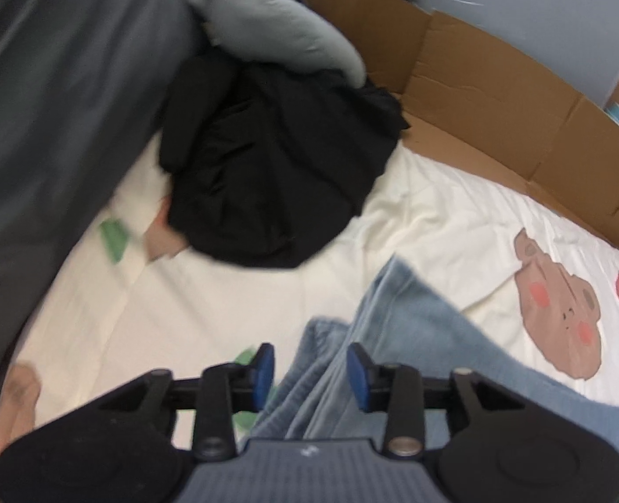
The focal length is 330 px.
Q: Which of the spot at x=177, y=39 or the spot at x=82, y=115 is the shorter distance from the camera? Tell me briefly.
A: The spot at x=82, y=115, I think.
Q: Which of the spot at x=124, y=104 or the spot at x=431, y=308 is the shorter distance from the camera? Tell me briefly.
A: The spot at x=431, y=308, I think.
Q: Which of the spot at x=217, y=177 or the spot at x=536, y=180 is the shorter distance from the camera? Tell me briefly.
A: The spot at x=217, y=177, I think.
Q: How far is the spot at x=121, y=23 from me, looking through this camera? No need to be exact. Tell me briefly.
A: Its depth is about 8 inches.
